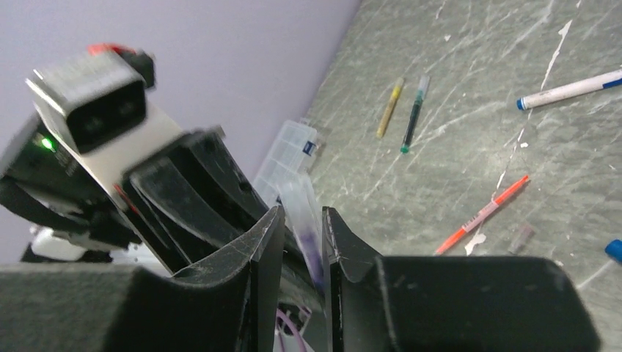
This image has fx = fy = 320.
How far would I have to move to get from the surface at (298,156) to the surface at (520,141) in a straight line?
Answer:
40.3 centimetres
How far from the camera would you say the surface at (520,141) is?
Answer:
38.7 centimetres
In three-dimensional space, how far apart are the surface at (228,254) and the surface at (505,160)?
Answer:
40.0 centimetres
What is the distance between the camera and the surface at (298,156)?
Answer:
67.0 centimetres
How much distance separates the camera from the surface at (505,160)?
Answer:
39.2 centimetres
